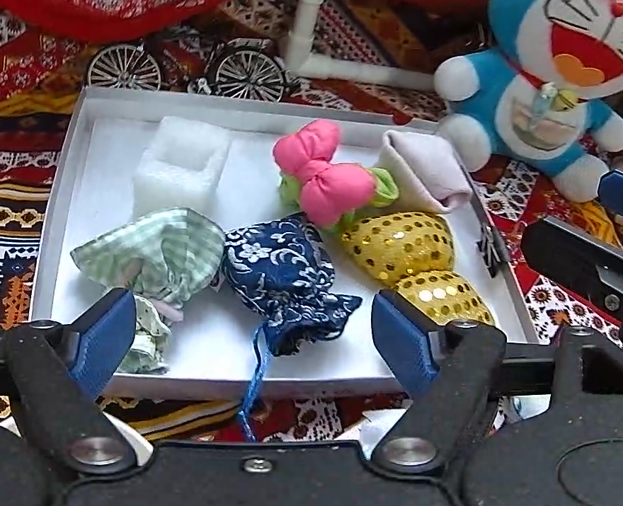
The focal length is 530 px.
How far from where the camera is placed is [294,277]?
0.297 m

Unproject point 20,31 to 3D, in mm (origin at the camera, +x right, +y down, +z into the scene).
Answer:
(-251, -186, 378)

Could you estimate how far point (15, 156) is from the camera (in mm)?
336

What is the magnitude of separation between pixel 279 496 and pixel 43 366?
4.9 centimetres

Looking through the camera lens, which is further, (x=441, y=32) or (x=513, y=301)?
(x=441, y=32)

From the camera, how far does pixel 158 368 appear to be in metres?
0.255

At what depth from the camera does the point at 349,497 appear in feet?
0.190

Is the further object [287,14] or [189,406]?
[287,14]

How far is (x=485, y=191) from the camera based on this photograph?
451 millimetres

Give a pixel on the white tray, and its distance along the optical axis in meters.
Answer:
(59, 211), 0.292 meters

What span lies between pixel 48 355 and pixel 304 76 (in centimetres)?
45.5

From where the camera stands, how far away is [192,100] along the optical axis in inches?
14.93

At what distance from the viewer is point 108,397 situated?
0.257 meters

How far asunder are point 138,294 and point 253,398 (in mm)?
78

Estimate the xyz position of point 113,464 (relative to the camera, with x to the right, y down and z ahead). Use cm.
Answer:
(-2.4, 2.7, 6.0)

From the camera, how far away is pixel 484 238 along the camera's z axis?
1.218 feet

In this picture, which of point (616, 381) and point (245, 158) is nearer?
point (616, 381)

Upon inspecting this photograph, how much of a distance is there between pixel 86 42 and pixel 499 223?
0.389m
